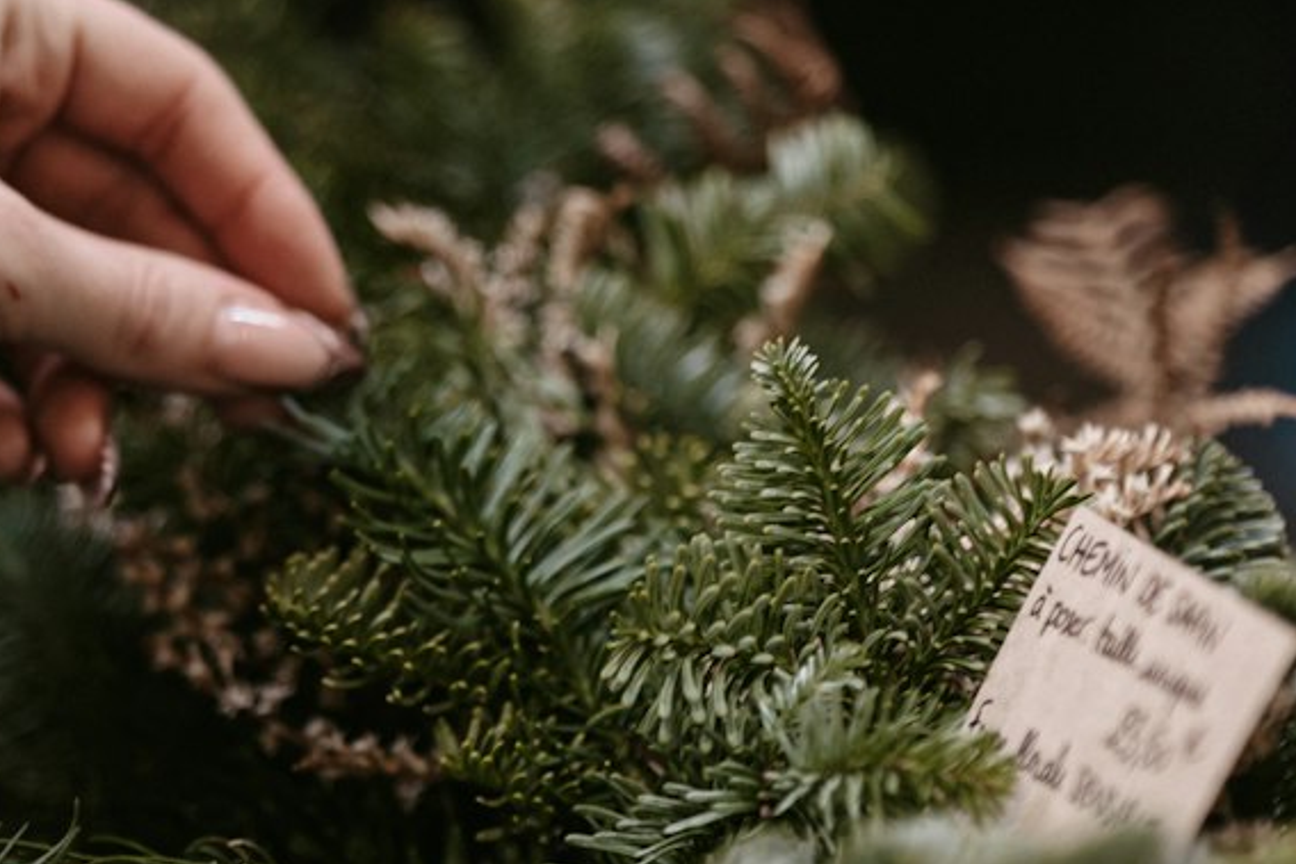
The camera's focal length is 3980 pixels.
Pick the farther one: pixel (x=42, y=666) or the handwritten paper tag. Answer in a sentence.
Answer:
Between pixel (x=42, y=666) and the handwritten paper tag, the greater distance from the camera belongs to pixel (x=42, y=666).
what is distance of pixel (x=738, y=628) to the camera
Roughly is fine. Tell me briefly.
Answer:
Measured from the camera, pixel (x=738, y=628) is 87 cm away.
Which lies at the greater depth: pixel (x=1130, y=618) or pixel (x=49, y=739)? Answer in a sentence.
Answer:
Depth comparison of pixel (x=1130, y=618) and pixel (x=49, y=739): the farther is pixel (x=49, y=739).
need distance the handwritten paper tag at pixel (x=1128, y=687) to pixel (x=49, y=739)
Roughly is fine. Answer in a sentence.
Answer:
The direct distance between the handwritten paper tag at pixel (x=1128, y=687) and pixel (x=49, y=739) works out to 30 cm.
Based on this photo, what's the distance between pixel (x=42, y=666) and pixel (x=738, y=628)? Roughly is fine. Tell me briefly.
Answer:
distance from pixel (x=42, y=666) to pixel (x=738, y=628) is roughly 20 cm
